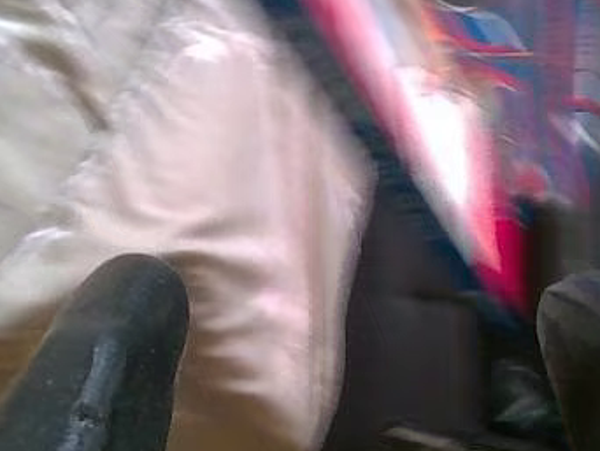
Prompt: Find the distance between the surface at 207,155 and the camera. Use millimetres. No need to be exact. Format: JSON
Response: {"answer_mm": 556}

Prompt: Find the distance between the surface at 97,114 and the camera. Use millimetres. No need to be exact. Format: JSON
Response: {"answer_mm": 576}

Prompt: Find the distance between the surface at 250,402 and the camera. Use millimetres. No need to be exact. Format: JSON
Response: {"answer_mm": 591}

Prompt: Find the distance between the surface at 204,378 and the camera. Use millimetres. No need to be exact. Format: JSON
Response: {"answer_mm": 559}

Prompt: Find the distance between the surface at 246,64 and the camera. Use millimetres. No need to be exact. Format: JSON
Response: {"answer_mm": 640}

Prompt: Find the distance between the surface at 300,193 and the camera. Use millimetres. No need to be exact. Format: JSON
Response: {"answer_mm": 723}

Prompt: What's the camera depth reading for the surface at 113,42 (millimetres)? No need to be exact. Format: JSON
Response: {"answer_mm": 612}

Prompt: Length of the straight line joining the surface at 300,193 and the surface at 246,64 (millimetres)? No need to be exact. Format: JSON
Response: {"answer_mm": 149}

